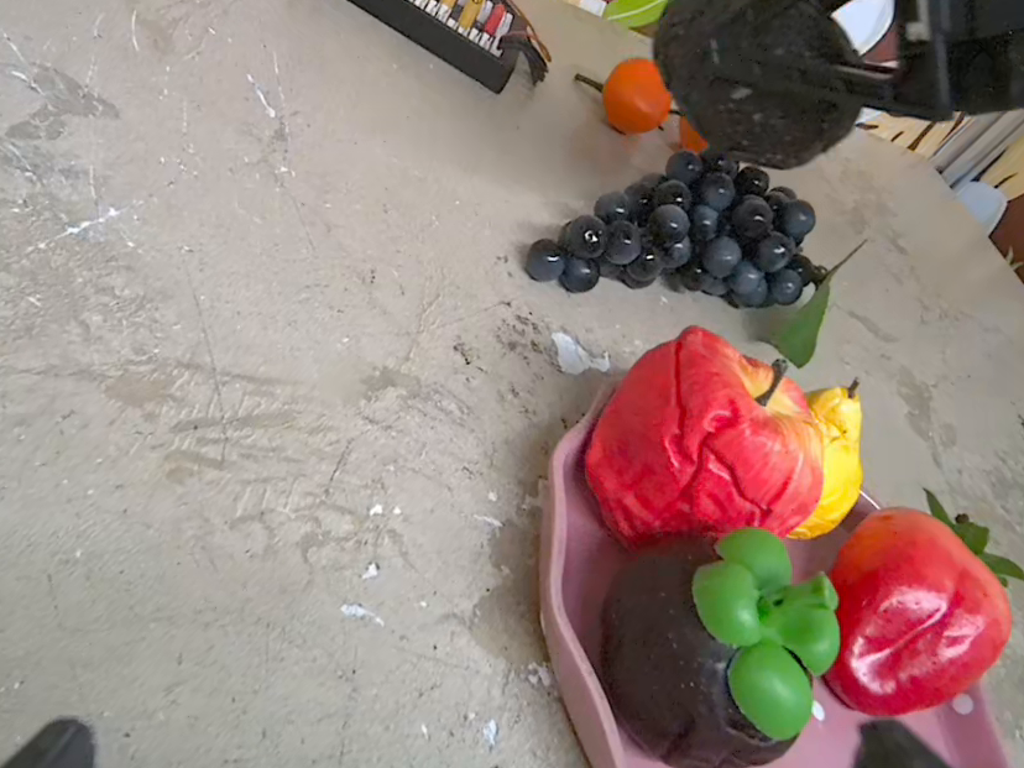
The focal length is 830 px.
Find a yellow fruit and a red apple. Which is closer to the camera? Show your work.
Yellow fruit: pixel (846, 471), depth ~ 31.1 cm
Red apple: pixel (706, 460), depth ~ 25.6 cm
Compare the depths: 25.6 < 31.1
Answer: red apple
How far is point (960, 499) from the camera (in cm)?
44.7
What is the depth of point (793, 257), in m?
0.447
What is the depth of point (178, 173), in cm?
31.2
